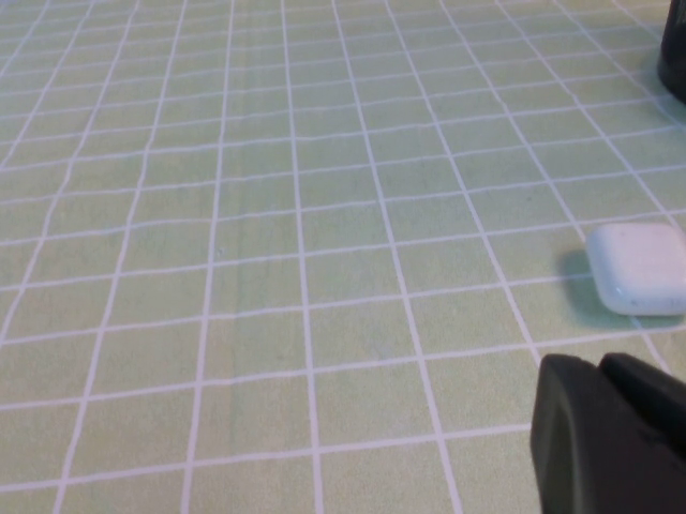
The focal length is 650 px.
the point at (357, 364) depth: 28 centimeters
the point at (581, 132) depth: 41 centimeters
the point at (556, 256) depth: 32 centimeters
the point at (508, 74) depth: 48 centimeters
